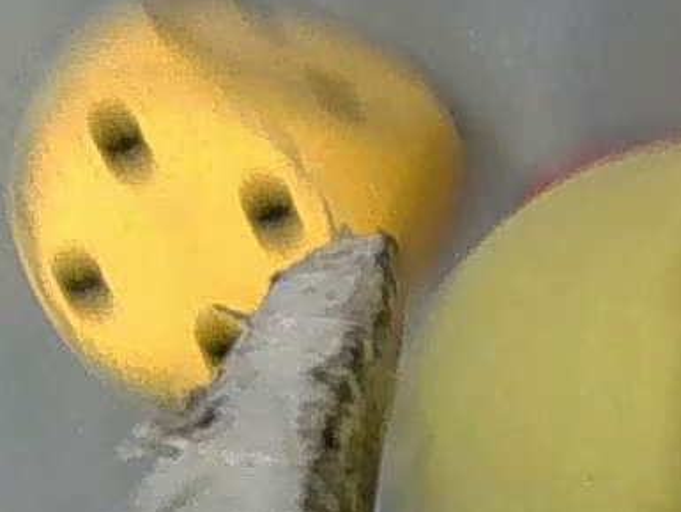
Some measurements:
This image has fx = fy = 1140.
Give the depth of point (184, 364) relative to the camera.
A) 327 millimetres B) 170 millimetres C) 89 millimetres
B) 170 millimetres

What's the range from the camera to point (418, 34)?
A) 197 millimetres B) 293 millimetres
A) 197 millimetres

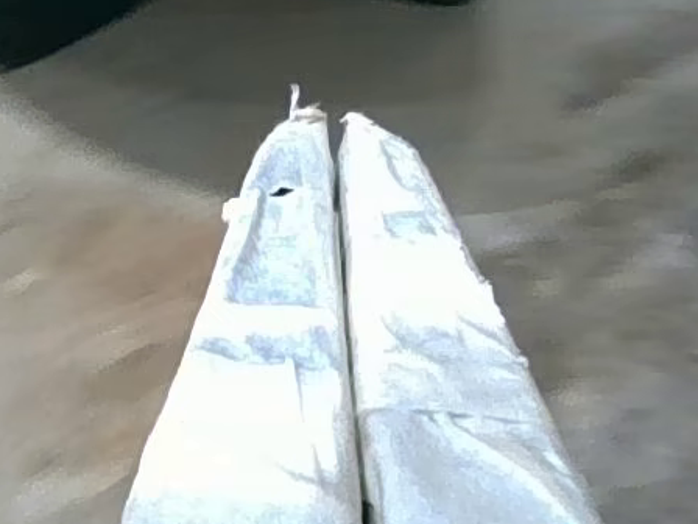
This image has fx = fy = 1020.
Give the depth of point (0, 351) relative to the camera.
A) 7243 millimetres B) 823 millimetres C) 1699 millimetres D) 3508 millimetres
B) 823 millimetres

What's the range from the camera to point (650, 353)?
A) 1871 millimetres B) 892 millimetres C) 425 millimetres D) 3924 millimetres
B) 892 millimetres

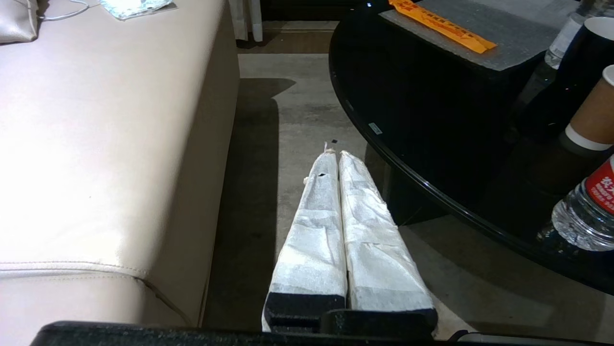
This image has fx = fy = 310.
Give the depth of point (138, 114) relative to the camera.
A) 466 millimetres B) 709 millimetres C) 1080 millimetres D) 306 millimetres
A) 466 millimetres

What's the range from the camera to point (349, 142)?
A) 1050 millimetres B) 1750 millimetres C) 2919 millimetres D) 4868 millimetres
A) 1050 millimetres

